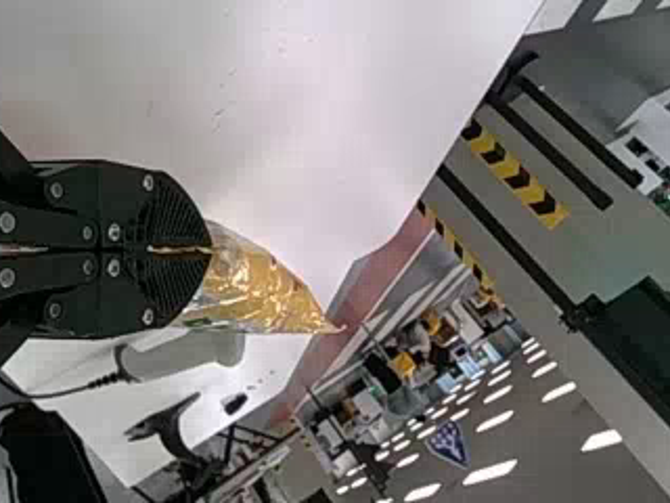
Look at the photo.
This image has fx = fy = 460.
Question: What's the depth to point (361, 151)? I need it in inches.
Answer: 20.0 in

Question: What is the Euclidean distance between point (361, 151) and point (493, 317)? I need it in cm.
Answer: 818.3 cm

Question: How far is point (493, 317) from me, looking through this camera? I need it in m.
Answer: 8.083 m

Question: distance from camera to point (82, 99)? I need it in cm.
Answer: 27.2 cm

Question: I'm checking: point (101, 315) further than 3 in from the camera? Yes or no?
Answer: yes

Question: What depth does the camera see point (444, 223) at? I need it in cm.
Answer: 270.8 cm

